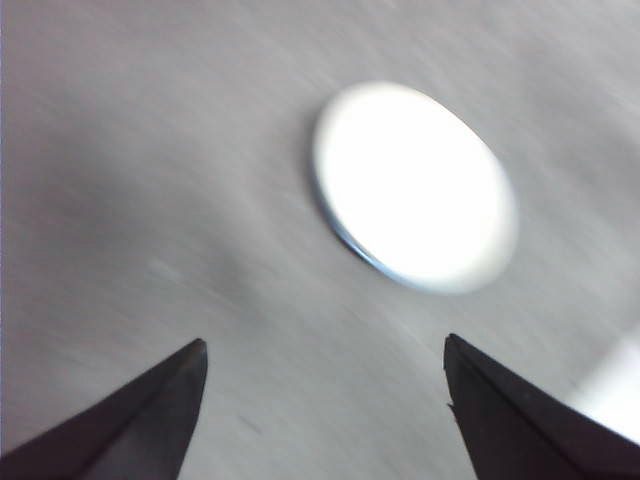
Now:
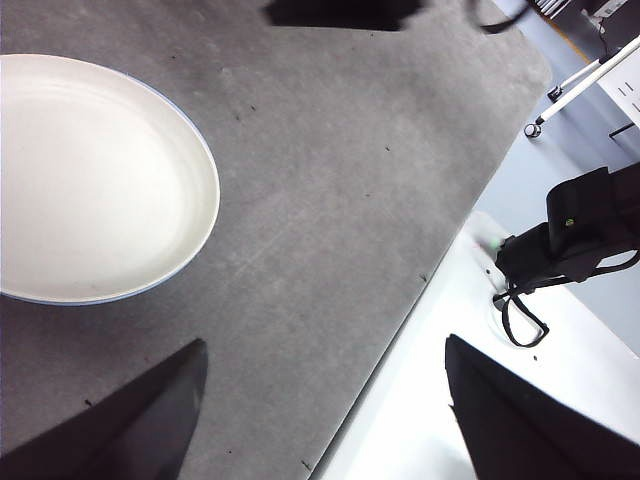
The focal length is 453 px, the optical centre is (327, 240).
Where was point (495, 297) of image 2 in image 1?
out of view
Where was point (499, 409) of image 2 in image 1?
on the gripper
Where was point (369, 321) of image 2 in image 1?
hidden
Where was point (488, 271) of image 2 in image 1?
out of view
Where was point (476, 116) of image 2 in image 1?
out of view
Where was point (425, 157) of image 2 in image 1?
[617, 265]
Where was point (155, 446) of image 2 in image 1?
on the gripper
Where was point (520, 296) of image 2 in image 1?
out of view
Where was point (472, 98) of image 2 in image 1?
out of view
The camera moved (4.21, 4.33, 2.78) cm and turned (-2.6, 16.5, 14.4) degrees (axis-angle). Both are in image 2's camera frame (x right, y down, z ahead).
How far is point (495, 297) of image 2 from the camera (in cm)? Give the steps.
Same point in image 1: out of view, so can't triangulate
Depth by eye ≈ 51.4 cm
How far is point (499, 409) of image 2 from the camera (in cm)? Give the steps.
Same point in image 1: it moves with the camera, so can't triangulate
Depth by eye ≈ 8.9 cm
